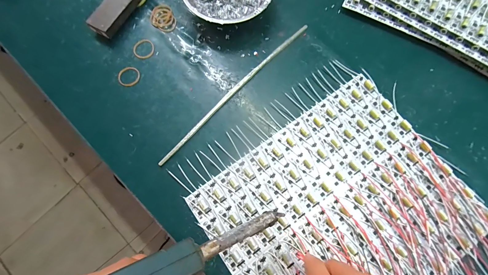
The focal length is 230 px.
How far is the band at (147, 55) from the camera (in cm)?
34.2
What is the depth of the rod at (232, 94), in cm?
32.1
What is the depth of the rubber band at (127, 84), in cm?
32.9
